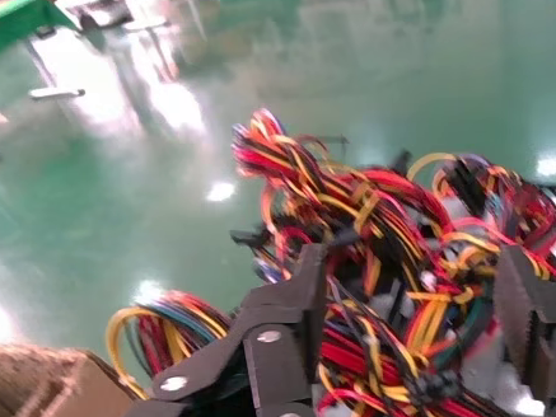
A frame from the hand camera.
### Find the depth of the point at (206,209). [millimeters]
2647 mm

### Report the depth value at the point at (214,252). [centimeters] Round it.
236 cm

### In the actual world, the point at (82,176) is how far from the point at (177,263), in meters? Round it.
1.24 m

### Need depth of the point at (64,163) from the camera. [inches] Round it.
141 in

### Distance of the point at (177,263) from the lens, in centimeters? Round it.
238 cm

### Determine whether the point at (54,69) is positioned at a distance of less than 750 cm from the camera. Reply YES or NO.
YES

